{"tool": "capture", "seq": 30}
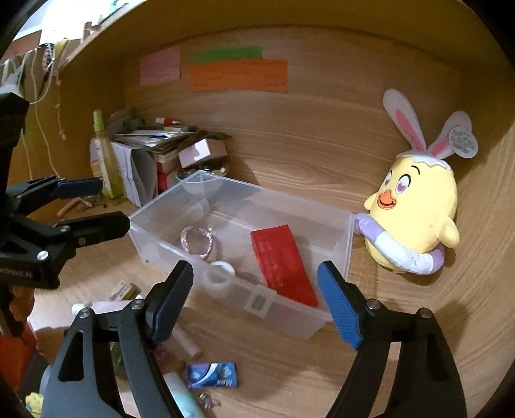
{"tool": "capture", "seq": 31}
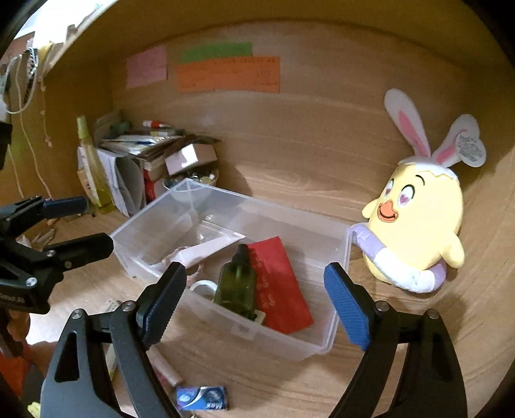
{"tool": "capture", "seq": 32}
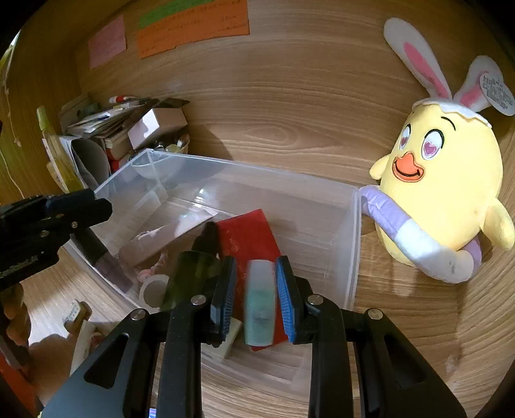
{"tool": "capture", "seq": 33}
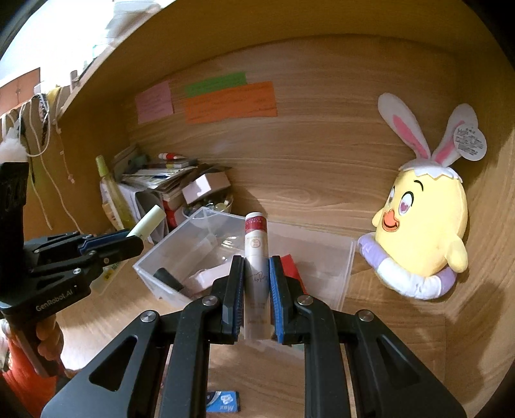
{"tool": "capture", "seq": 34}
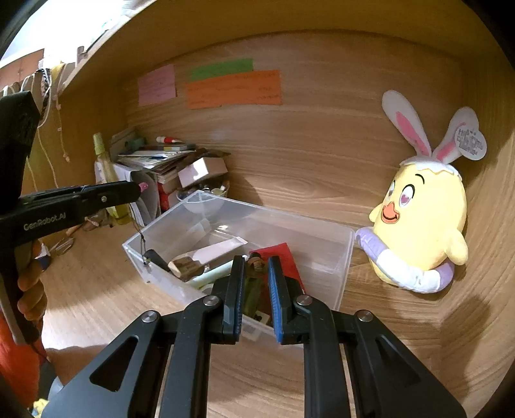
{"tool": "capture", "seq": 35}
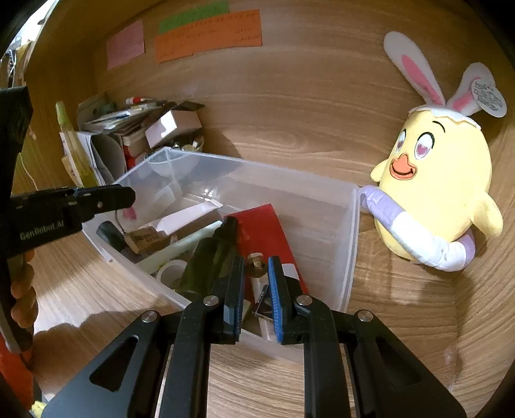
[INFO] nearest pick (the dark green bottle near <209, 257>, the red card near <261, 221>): the dark green bottle
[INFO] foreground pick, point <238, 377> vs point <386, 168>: point <238, 377>
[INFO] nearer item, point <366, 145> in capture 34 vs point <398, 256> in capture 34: point <398, 256> in capture 34
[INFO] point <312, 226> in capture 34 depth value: 25.7 centimeters
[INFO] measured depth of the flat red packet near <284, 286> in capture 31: 22.5 centimeters
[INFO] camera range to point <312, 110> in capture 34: 28.3 centimeters
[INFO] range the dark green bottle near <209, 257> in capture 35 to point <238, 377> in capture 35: 10.5 centimeters
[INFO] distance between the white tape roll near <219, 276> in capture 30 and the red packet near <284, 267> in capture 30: 10.3 centimeters
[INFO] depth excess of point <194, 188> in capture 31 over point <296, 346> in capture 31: 18.0 centimeters
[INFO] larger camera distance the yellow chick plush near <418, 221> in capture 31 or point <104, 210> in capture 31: point <104, 210> in capture 31
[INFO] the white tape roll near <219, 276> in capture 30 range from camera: 17.0 centimeters
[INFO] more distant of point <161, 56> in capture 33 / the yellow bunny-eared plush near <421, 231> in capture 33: point <161, 56> in capture 33
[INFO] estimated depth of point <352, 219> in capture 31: 34.9 centimeters
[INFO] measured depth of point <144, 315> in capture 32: 6.3 centimeters
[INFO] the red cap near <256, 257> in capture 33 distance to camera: 11.7 centimeters
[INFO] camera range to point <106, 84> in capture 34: 35.0 centimeters
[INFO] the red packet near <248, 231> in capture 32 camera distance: 18.5 centimeters
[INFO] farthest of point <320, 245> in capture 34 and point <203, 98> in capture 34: point <203, 98> in capture 34
